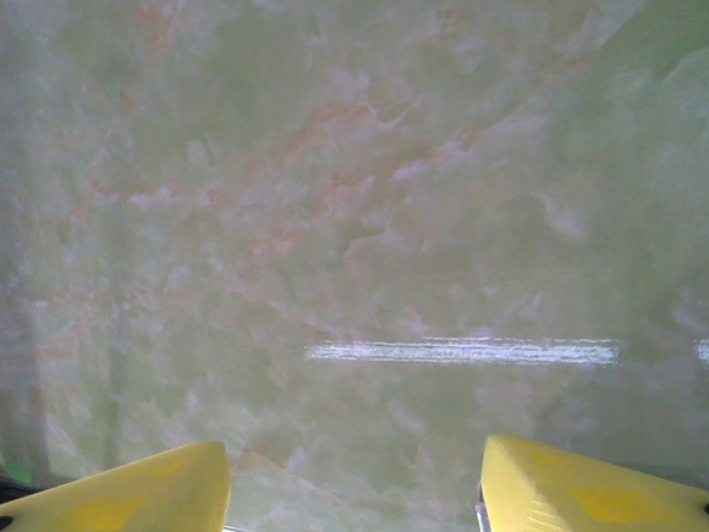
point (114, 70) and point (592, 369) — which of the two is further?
point (114, 70)

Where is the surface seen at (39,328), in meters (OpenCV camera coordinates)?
(-0.259, 0.051, 0.383)

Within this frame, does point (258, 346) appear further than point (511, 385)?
Yes

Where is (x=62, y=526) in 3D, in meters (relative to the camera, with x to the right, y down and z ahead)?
(-0.040, 0.036, 0.064)

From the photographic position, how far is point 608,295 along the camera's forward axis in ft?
0.684

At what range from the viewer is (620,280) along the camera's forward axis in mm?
205

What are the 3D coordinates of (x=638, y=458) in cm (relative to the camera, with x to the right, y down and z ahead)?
(13.5, 9.1, 22.4)

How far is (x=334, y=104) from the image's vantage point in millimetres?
231

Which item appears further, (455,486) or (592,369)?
(455,486)

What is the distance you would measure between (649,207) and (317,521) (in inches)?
10.97

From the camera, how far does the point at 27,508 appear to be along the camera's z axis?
0.065 meters

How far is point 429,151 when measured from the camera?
220 mm

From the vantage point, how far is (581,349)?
220 millimetres

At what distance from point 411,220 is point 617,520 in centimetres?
17.8

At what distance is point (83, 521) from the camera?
0.224ft

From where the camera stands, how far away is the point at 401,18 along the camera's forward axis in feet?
0.683

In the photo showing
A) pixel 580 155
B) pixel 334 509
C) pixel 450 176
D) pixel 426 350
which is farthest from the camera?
pixel 334 509

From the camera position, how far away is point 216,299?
0.977 ft

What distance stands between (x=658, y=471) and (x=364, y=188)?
0.193 metres

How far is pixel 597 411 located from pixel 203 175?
241 millimetres

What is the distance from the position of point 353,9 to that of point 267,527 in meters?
0.341

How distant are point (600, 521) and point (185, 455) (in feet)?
0.215

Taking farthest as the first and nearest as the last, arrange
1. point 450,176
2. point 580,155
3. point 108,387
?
point 108,387
point 450,176
point 580,155
